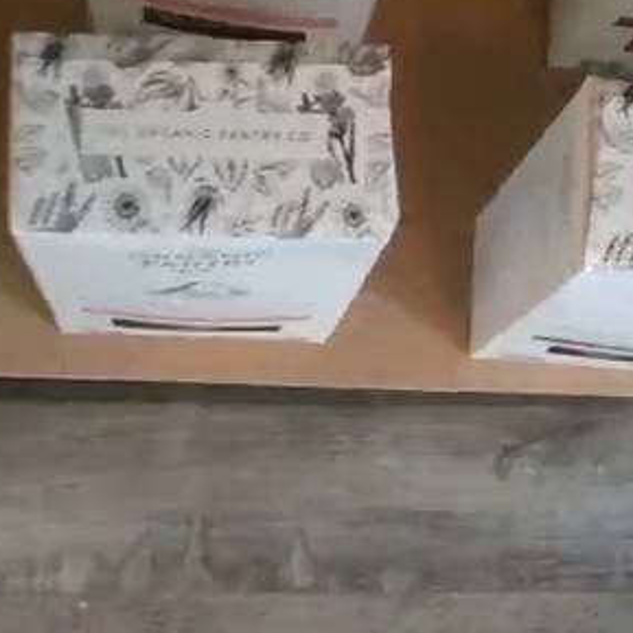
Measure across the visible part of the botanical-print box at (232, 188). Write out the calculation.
Actual size ≈ 12.0 cm
Opposite edges: (11, 181), (397, 194)
Apparent size = √((397 − 11)² + (194 − 181)²) = 386 px
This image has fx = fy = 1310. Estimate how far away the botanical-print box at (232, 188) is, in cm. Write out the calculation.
Distance = focal length × actual size ÷ apparent size = 1310 × 12.0 ÷ 386 = 40.7 cm
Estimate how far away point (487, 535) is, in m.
0.659
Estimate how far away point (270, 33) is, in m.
0.564
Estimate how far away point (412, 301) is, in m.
0.600
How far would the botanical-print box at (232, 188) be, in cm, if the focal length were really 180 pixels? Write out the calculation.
Distance = focal length × actual size ÷ apparent size = 180 × 12.0 ÷ 386 = 5.6 cm
